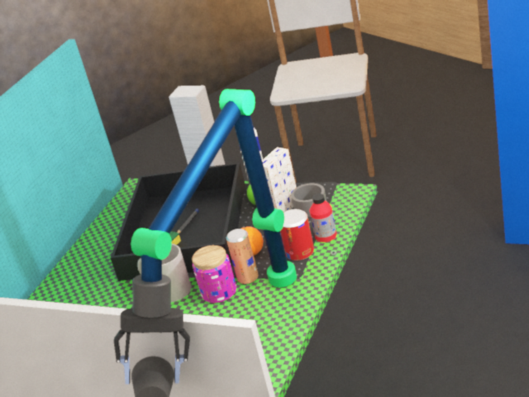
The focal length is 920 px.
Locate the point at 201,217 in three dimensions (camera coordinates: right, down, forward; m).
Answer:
(-0.175, 0.054, 2.541)

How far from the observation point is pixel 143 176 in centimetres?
265.7

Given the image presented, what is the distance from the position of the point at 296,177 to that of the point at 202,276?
235.9 cm

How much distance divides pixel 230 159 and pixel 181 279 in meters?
2.58

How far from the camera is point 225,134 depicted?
6.230ft

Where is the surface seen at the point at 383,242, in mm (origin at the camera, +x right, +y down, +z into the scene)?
(507, 188, 3889)

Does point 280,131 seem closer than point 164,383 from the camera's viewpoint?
No

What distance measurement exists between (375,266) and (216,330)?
6.736ft

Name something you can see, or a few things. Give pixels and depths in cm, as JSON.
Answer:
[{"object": "bottle", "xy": [322, 219], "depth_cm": 229.4}, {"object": "can", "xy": [297, 235], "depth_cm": 224.1}]

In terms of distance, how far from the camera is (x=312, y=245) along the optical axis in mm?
2293

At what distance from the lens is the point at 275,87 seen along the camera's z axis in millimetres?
4313

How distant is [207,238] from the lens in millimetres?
2448

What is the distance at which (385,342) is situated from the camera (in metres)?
3.37

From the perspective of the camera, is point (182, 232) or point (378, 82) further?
point (378, 82)

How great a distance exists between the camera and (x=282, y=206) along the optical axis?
2456 millimetres

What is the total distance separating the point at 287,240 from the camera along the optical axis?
2.26 meters

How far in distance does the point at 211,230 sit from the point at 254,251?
0.21 m

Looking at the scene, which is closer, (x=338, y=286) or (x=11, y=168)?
(x=11, y=168)
